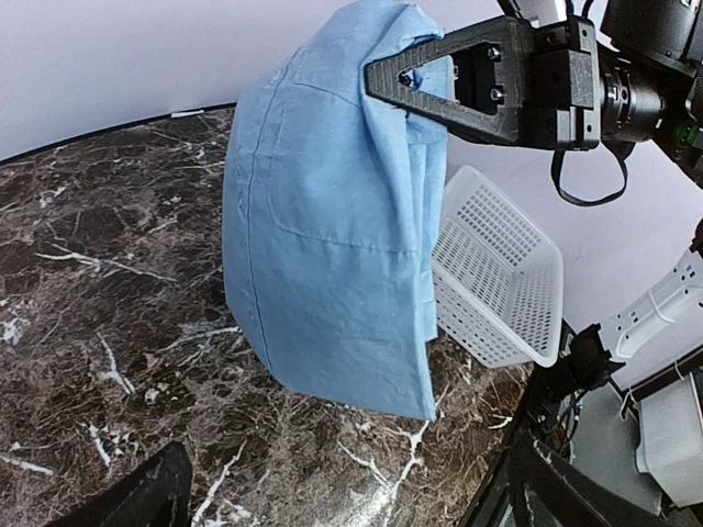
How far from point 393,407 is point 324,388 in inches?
1.94

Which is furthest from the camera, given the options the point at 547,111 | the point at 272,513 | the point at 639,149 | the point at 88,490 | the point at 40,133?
the point at 639,149

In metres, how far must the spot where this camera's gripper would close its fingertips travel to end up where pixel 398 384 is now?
0.116

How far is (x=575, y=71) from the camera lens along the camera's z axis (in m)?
0.131

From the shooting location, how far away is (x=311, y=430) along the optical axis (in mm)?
358

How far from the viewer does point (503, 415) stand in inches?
18.91

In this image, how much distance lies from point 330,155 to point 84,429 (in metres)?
0.307

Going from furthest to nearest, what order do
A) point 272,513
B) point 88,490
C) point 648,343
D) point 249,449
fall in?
point 648,343 > point 249,449 > point 272,513 > point 88,490

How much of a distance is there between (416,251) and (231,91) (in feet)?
2.072

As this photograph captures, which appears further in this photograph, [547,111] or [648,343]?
[648,343]

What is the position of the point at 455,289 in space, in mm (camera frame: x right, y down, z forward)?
(132, 28, 426)

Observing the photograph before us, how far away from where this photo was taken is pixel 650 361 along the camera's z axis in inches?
23.85

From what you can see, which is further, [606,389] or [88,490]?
[606,389]

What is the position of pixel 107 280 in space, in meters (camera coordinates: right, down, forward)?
(-0.250, 0.017, 0.347)

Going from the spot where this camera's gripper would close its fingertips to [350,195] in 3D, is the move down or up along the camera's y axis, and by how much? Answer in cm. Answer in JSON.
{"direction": "up", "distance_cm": 8.5}

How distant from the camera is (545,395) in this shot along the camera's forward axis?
53.0cm

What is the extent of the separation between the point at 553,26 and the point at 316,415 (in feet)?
1.246

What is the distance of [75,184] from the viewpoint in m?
0.389

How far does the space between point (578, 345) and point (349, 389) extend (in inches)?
17.42

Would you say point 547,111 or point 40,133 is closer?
point 547,111

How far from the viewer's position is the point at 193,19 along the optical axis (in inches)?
17.93

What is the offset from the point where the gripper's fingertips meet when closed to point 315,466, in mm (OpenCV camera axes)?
(-28, 144, 243)

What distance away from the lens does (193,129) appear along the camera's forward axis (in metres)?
0.549

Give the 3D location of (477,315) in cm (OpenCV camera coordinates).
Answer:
(16.7, 6.3, 44.4)

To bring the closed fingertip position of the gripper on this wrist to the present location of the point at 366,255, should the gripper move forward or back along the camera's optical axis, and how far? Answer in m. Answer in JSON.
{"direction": "forward", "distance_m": 0.080}

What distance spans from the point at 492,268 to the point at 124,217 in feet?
2.034

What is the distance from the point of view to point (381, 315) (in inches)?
7.20
